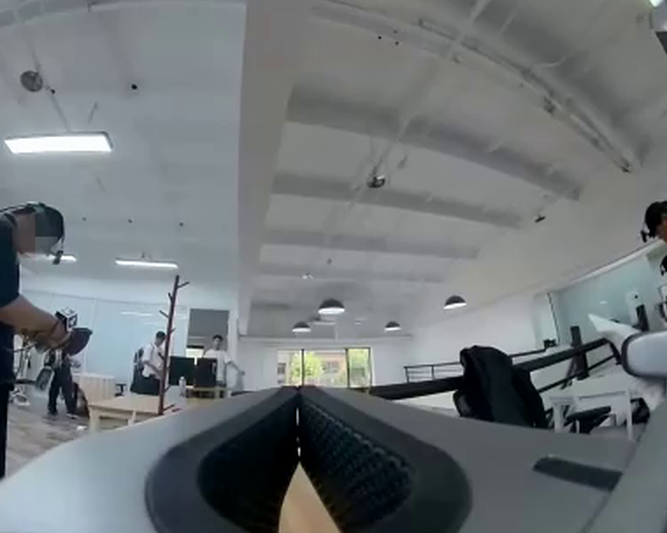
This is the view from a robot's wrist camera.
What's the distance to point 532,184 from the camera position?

Roughly 4004 mm.

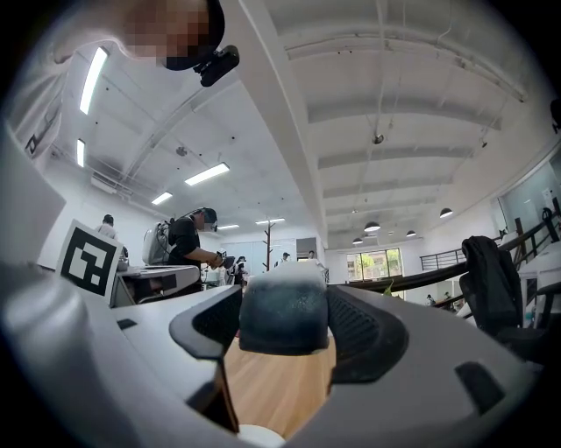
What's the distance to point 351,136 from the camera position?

Roughly 2548 mm.

